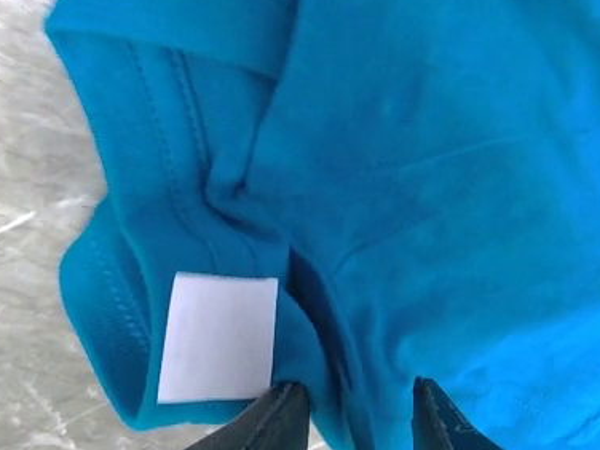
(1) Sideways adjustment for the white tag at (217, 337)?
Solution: 0.03 metres left
